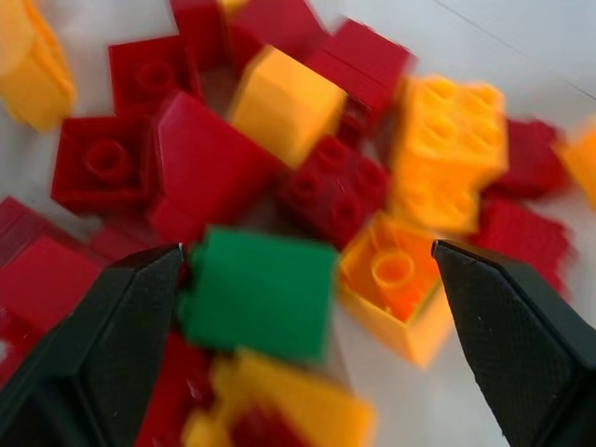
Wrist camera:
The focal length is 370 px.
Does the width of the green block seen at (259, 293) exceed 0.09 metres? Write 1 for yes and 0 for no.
0
